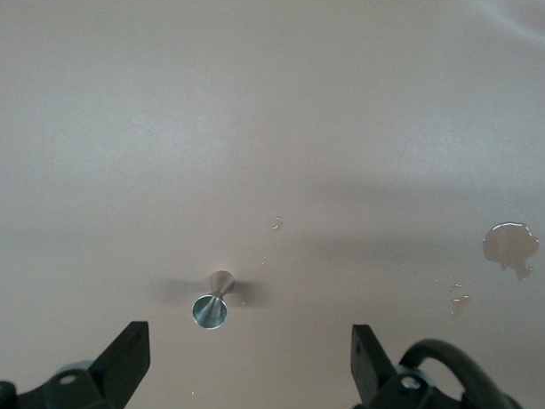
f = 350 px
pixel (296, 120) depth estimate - 54.1 cm.
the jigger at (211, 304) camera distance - 47.9 cm.
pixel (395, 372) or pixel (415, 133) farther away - Pixel (415, 133).
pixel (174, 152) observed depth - 54.4 cm.
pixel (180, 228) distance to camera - 56.0 cm.
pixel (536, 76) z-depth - 53.9 cm.
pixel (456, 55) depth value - 53.3 cm.
